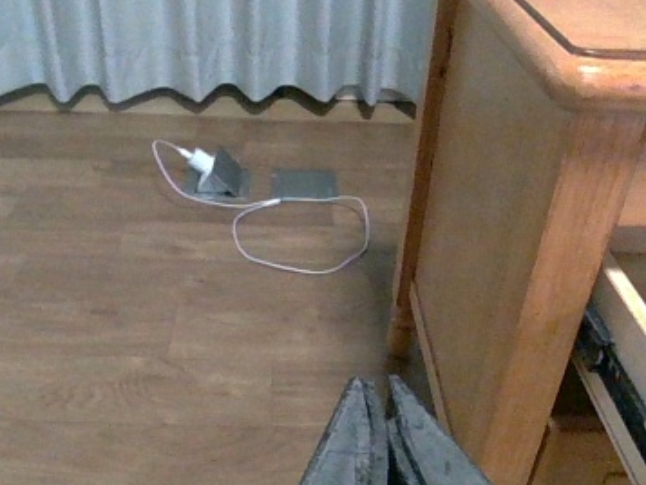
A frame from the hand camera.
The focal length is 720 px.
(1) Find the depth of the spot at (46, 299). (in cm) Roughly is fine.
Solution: 102 cm.
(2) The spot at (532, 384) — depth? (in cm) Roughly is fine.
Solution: 45 cm.
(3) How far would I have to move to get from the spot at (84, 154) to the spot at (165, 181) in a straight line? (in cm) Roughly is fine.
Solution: 21 cm.
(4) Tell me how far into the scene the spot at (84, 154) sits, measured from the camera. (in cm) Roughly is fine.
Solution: 145 cm.
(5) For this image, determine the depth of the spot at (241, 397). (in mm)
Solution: 880 mm.
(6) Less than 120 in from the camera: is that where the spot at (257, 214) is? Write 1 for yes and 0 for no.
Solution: 1
